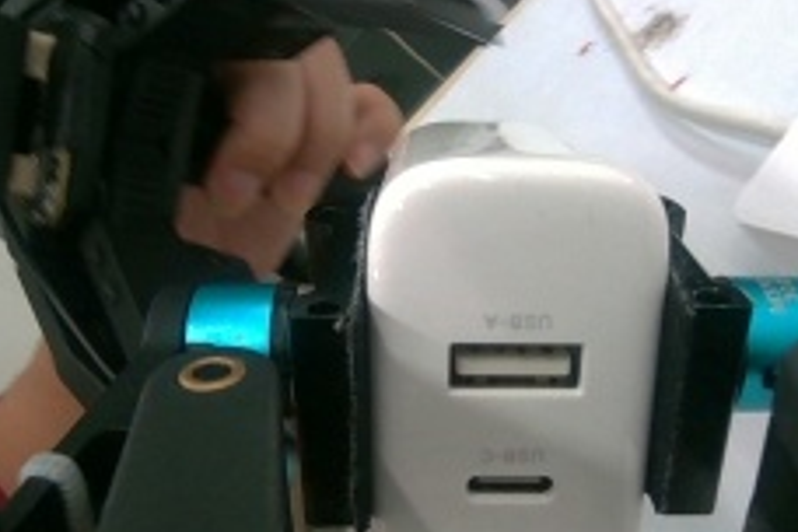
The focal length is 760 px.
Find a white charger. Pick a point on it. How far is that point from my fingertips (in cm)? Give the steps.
Where the fingertips would meet: pixel (486, 334), depth: about 11.2 cm
White charger: pixel (512, 397), depth: about 8.9 cm
Forward = object depth - fingertip depth = 8.9 - 11.2 = -2.3 cm
Right of the fingertips: about 0.1 cm
Down from the fingertips: about 0.6 cm
Total distance = sqrt(forward^2 + right^2 + down^2) = sqrt((-2.3)^2 + 0.1^2 + 0.6^2) = 2.4 cm
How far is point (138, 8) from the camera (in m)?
0.160
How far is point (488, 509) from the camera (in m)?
0.091
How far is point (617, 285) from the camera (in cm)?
8.6
